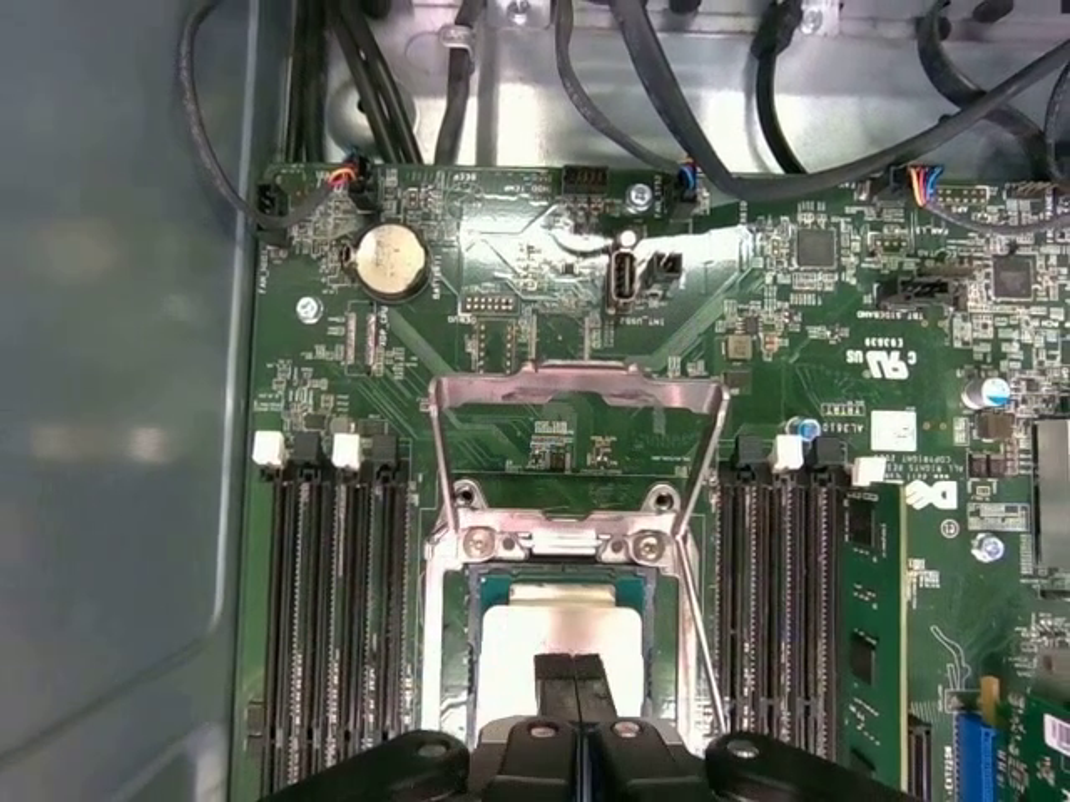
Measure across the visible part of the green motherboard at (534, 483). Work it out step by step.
Actual size ≈ 22.5 cm
Edges: (248, 483), (1042, 483)
Apparent size = 1042 − 248 = 794 px
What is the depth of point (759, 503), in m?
0.18
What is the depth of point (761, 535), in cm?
18.3
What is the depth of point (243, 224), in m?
0.18
